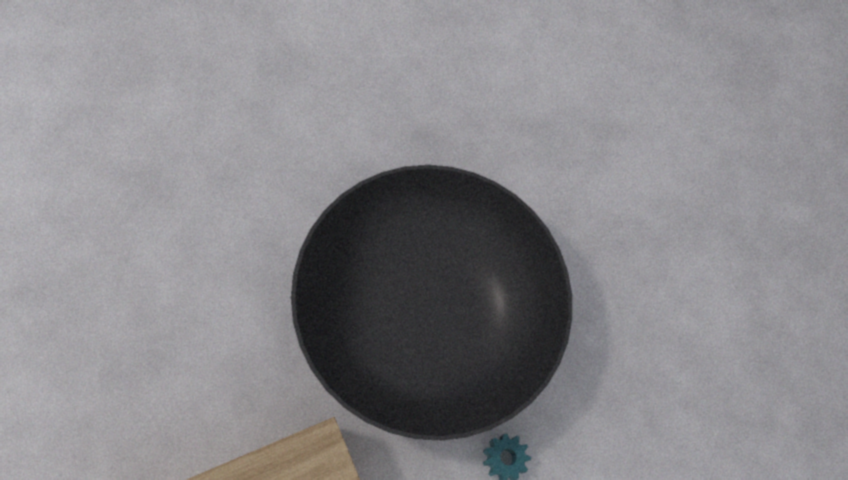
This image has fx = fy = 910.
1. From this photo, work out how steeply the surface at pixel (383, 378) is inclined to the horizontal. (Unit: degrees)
32 deg
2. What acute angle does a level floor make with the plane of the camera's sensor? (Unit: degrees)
19 deg
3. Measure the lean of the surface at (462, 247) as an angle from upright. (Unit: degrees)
57 deg
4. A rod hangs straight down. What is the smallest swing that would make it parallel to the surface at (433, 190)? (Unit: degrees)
30 deg
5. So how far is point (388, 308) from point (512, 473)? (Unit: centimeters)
15 centimeters
